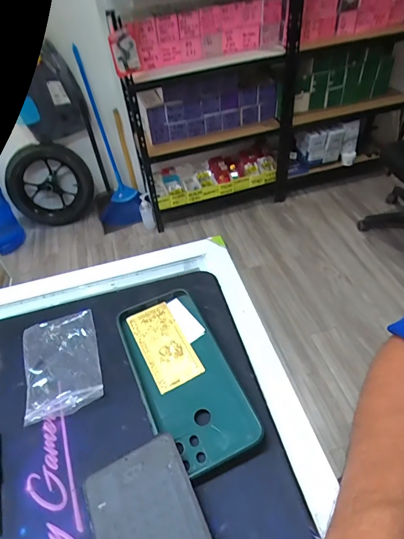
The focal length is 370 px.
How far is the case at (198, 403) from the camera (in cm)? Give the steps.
Endpoints: (142, 306), (227, 461)
Real span ~ 15.6 cm
Apparent span = sqrt((227 - 142)**2 + (461 - 306)**2) = 177 px
Depth = focal length * real span / apparent span = 370 * 15.6 / 177 = 32.6 cm
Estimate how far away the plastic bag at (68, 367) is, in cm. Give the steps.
Endpoints: (90, 309), (24, 426)
Real span ~ 12.5 cm
Apparent span = sqrt((90 - 24)**2 + (426 - 309)**2) = 134 px
Depth = focal length * real span / apparent span = 370 * 12.5 / 134 = 34.5 cm
